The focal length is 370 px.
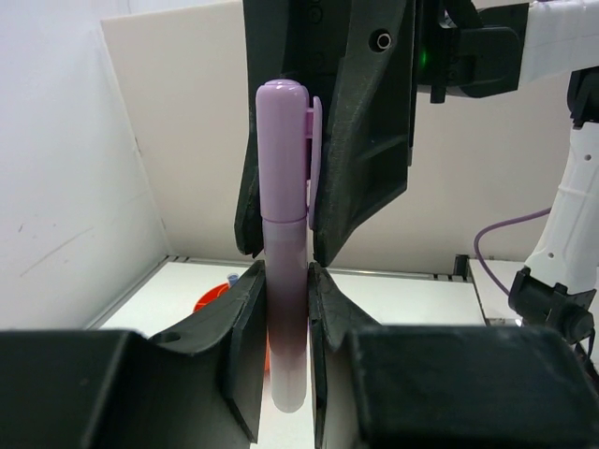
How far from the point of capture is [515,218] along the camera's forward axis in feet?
2.43

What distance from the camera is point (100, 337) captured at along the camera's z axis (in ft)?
0.11

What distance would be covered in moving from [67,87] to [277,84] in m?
0.77

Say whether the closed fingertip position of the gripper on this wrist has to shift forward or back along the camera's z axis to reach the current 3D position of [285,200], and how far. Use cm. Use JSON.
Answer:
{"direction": "back", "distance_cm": 4.4}

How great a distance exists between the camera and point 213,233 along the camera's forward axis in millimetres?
948

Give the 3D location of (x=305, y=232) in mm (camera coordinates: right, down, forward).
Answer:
(1, 1, 116)

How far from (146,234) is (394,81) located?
2.891 ft

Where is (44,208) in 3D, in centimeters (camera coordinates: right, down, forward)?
(-46.3, -3.8, 64.9)

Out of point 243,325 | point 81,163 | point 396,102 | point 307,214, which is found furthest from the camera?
point 81,163

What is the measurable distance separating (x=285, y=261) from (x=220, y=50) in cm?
73.7

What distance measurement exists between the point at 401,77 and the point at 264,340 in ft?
0.36

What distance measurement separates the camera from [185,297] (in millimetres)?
752

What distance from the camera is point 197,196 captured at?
90.9cm

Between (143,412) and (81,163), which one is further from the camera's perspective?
(81,163)

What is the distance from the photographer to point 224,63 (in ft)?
2.44

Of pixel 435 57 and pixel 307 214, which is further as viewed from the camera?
pixel 435 57

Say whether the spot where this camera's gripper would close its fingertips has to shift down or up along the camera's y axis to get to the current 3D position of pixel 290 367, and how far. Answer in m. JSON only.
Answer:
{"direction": "down", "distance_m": 0.035}

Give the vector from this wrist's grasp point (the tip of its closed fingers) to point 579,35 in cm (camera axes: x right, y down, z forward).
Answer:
(22.3, -16.9, 13.4)

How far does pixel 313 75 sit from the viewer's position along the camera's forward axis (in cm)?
15.9

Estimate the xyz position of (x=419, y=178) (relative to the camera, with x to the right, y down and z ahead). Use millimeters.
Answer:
(247, -107, 768)

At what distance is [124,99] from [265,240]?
2.830 feet

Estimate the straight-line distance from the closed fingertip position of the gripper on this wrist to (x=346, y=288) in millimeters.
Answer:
615

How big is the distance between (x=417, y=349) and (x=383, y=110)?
0.13 metres

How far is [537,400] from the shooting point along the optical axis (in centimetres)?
3.1

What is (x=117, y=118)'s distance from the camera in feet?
2.65

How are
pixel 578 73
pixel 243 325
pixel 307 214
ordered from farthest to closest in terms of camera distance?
1. pixel 578 73
2. pixel 307 214
3. pixel 243 325

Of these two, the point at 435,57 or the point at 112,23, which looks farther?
the point at 112,23
